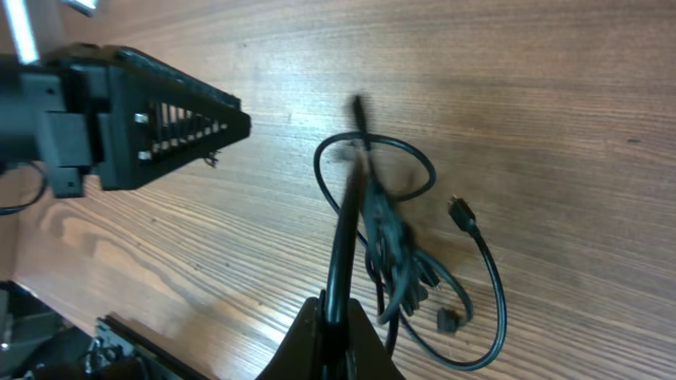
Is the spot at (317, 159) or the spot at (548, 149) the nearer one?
spot at (548, 149)
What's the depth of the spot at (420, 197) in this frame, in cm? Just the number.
32.6
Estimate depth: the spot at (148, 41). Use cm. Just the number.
54.6
